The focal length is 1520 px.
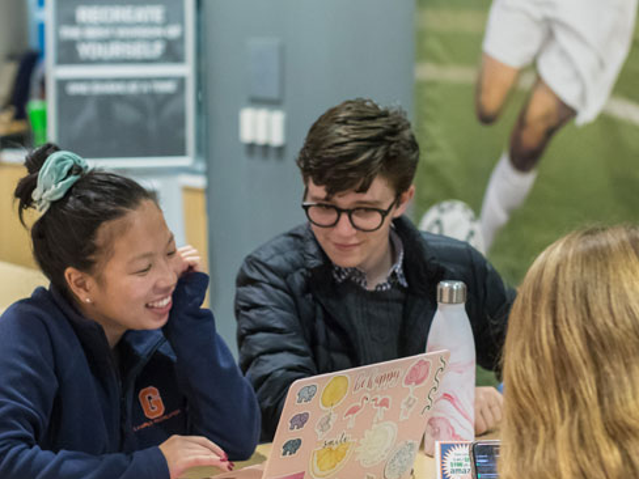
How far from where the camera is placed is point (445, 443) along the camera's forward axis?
2169 mm

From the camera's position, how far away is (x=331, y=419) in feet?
6.15

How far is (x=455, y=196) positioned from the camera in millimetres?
4616

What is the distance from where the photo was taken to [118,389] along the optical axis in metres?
2.25

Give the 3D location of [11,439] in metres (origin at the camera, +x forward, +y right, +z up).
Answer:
(2.01, -0.41, -0.27)

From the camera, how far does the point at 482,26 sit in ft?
14.8

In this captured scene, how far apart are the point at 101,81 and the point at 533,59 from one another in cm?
266

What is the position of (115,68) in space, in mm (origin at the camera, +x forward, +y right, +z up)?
(6476, -864, 724)

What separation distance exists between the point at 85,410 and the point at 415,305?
2.34 feet

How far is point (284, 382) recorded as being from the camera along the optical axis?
2.52 m

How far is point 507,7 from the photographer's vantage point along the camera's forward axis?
438 cm

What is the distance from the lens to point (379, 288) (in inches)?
105

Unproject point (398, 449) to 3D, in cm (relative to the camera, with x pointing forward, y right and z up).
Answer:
(204, 11, -28)

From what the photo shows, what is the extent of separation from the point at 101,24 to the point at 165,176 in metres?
0.70

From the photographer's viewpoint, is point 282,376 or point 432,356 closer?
point 432,356

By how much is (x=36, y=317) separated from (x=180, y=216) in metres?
4.23

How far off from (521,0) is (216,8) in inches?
60.2

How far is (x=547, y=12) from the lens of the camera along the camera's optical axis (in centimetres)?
423

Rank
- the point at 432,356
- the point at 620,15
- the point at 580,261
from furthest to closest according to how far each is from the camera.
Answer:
the point at 620,15
the point at 432,356
the point at 580,261

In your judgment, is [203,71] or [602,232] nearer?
[602,232]

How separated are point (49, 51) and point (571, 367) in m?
5.38

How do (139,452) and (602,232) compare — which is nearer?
(602,232)

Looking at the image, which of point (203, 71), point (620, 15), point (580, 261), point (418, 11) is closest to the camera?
point (580, 261)
